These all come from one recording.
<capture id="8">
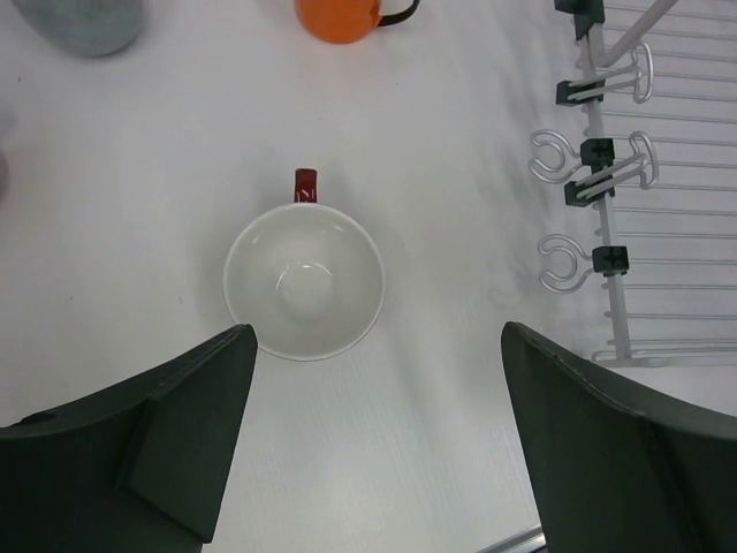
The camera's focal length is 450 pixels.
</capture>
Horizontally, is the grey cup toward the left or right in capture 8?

left

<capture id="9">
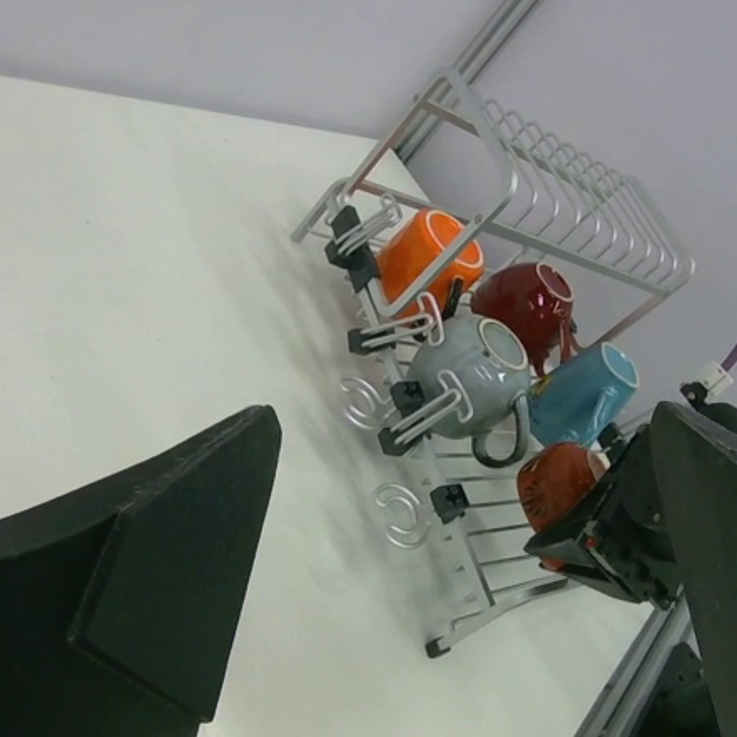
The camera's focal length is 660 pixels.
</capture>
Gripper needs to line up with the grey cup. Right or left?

right

